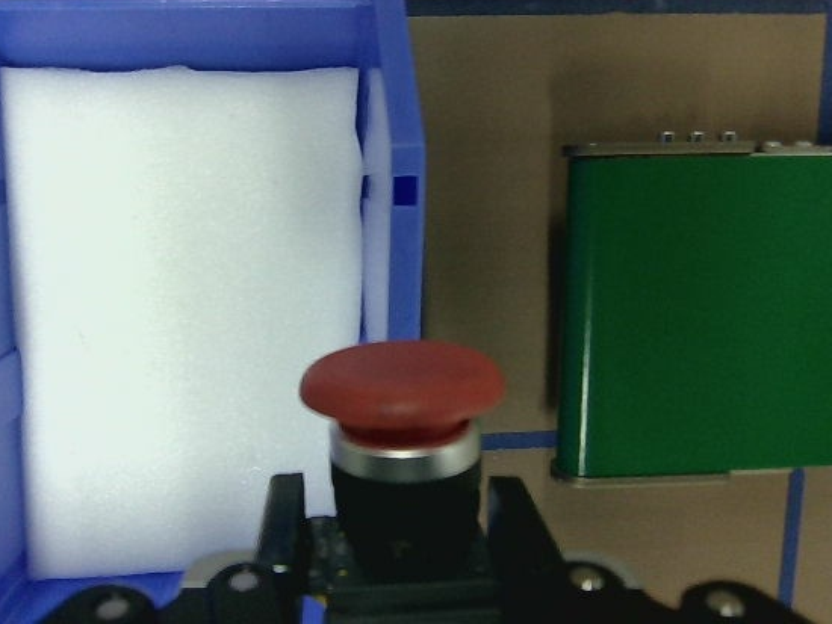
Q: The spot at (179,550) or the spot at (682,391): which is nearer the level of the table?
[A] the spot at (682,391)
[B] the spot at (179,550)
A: B
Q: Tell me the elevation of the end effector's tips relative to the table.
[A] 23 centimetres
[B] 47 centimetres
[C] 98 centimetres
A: A
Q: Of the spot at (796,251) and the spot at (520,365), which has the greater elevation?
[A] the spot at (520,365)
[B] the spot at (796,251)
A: B
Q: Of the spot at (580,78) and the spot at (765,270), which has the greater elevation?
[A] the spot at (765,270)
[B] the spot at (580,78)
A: A
